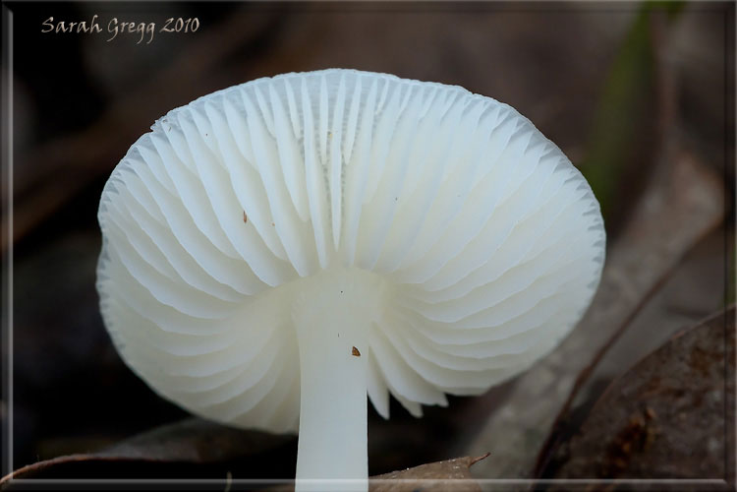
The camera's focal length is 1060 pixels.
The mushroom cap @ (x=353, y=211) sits 56 mm from the camera.
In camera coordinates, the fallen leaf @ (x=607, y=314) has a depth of 78 mm.
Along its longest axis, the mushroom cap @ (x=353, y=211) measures 28 mm.
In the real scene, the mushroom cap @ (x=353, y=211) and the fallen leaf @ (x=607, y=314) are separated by 29 mm, point to point.
